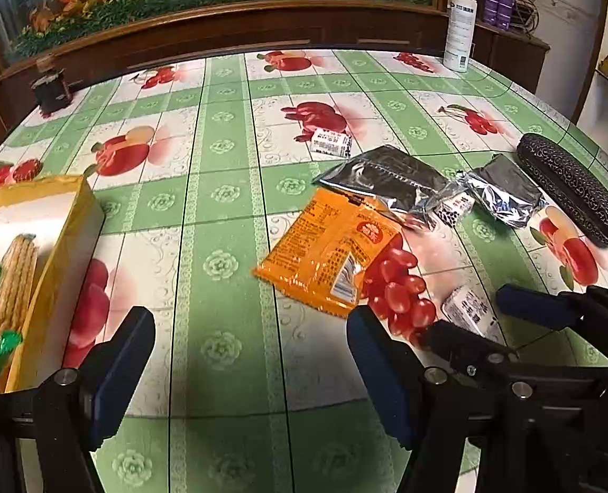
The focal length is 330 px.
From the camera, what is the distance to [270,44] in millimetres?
987

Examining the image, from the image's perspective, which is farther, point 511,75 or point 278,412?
point 511,75

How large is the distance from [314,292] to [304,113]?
0.723ft

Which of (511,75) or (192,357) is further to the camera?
(511,75)

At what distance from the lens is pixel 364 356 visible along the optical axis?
0.337 feet

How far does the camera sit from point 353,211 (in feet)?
0.720

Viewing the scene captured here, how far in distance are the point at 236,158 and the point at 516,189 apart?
0.244 m

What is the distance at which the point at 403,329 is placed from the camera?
0.585ft

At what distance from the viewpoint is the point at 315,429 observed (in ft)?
0.472

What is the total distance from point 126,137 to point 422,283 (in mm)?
318

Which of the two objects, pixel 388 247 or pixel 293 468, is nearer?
pixel 293 468

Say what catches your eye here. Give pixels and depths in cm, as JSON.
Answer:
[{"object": "dark jar", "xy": [52, 89], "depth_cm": 33.7}, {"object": "yellow box", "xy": [65, 248], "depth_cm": 16.0}, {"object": "orange packet", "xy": [324, 253], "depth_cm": 19.1}]

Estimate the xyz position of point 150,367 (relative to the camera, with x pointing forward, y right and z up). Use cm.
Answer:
(15.7, -8.2, -6.9)

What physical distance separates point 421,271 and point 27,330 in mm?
230

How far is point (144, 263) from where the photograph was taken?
0.200 meters

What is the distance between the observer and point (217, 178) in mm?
255

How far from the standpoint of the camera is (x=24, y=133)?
321mm

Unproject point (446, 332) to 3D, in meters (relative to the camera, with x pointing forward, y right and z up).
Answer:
(0.141, 0.068, -0.041)
